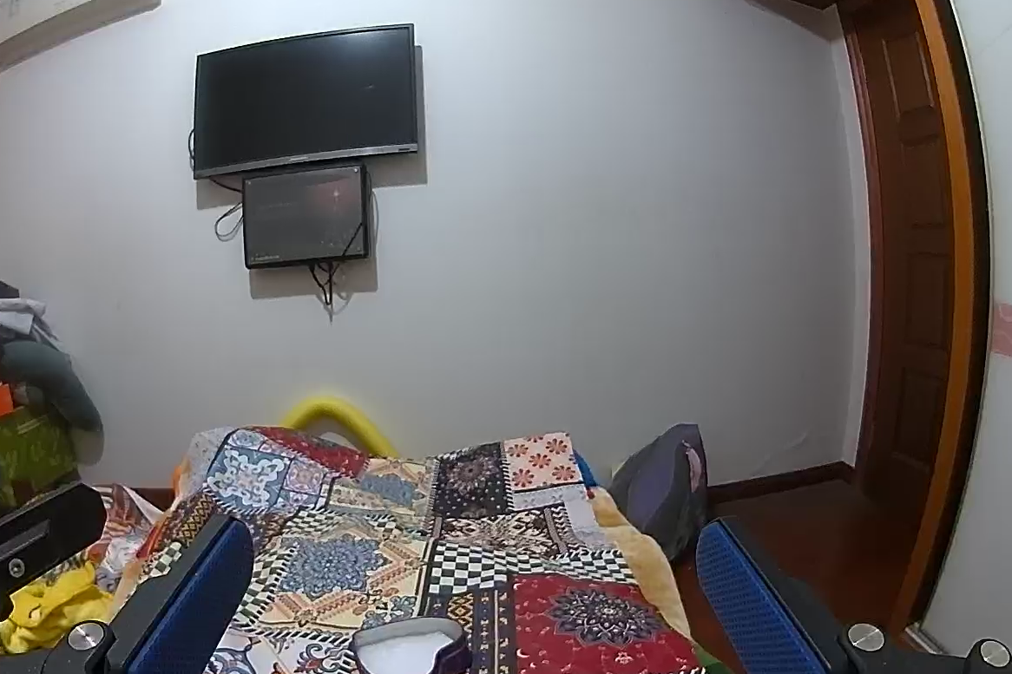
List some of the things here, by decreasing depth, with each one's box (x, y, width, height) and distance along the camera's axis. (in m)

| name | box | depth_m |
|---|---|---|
| yellow curved tube | [280, 396, 118, 62] | 1.685 |
| dark backpack | [609, 424, 98, 137] | 1.540 |
| small black monitor | [243, 164, 126, 104] | 1.509 |
| black wall-mounted television | [193, 24, 226, 154] | 1.449 |

